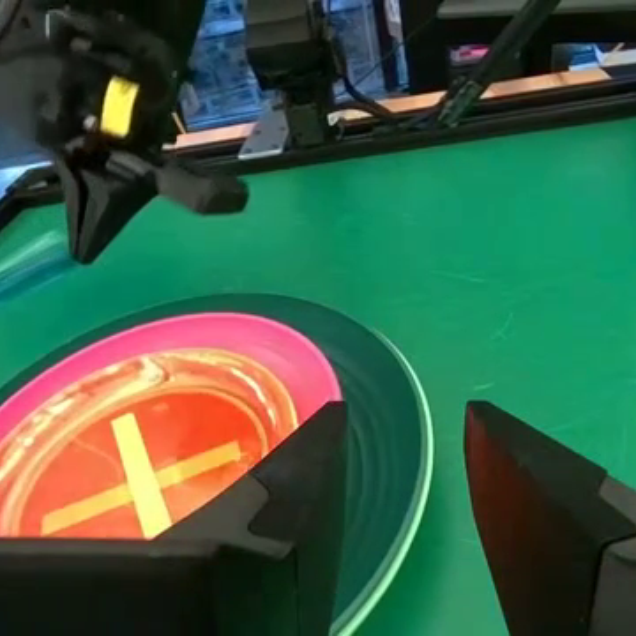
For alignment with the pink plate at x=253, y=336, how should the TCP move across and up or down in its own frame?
The sideways and vertical offset from the gripper's axis to the pink plate at x=253, y=336 is 6.5 centimetres to the left and 6.0 centimetres down.
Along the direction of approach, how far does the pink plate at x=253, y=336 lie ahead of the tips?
I'd say 20.0 centimetres.
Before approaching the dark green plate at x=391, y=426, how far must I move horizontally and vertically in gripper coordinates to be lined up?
It's 0.8 centimetres to the right and 8.4 centimetres down in the gripper's frame.
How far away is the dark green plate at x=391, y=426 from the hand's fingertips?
My estimate: 16.7 centimetres.
